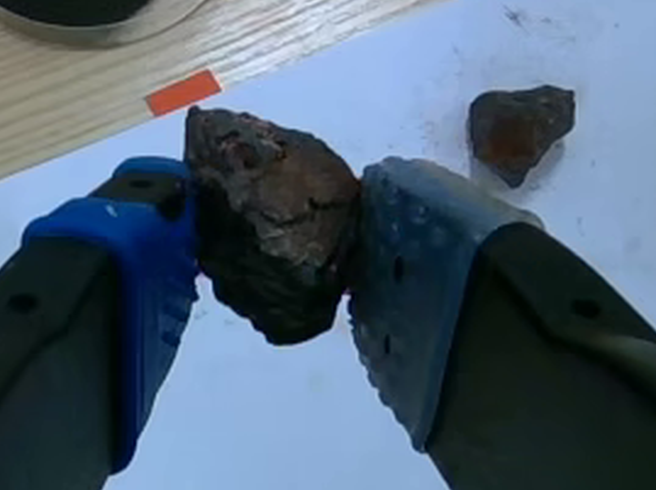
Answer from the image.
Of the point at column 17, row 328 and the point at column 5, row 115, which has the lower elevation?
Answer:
point at column 5, row 115
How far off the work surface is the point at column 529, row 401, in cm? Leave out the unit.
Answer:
13.6
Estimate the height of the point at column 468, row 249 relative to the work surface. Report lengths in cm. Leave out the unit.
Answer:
13.3
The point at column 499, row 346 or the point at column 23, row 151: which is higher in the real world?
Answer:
point at column 499, row 346
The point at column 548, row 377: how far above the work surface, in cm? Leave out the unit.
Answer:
14.0
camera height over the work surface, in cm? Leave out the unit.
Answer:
24.1
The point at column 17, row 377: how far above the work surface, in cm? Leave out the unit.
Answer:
15.0
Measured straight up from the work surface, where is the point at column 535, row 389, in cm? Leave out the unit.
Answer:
13.8
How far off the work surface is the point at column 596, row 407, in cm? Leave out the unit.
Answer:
14.7
